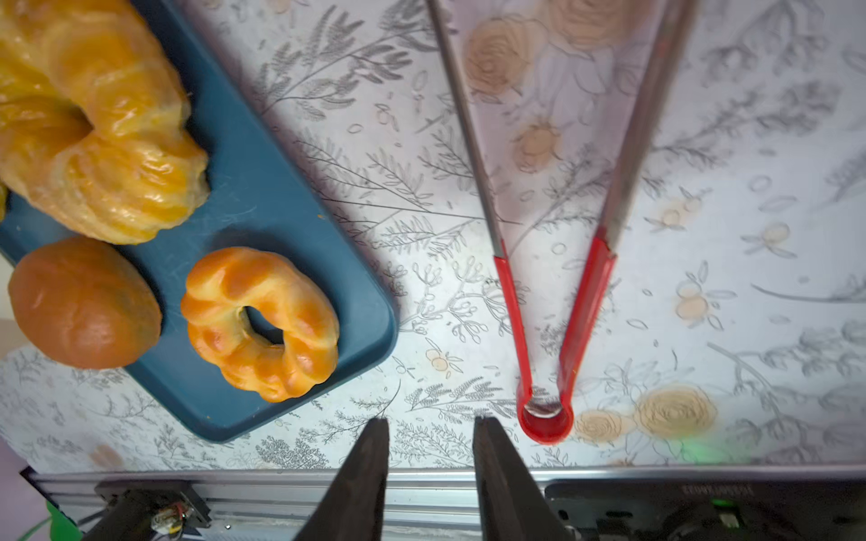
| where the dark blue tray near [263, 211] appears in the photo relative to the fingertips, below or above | above |
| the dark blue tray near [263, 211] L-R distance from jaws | 4.1 inches to the left |
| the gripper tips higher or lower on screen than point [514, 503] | higher |
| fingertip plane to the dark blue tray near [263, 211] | 4.8 inches |
